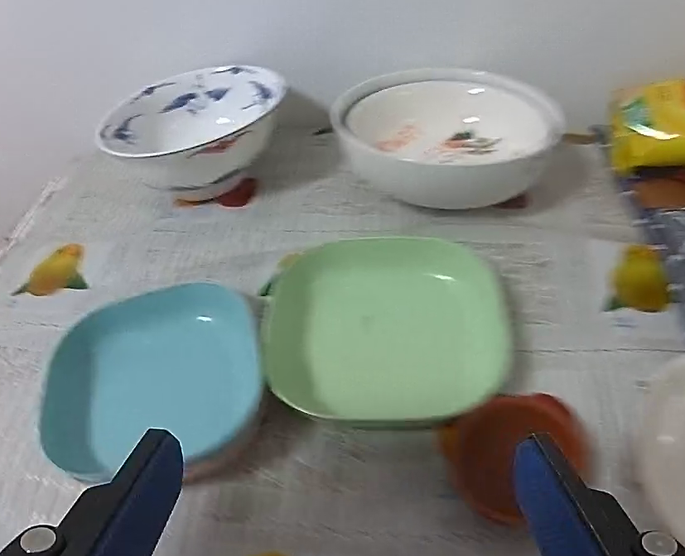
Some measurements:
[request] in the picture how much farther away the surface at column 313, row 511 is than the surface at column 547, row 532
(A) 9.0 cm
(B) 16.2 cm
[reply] B
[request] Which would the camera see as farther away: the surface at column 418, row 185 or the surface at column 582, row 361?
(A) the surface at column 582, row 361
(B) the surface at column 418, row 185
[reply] B
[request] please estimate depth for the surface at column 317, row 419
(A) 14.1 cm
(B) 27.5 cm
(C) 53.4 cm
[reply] B
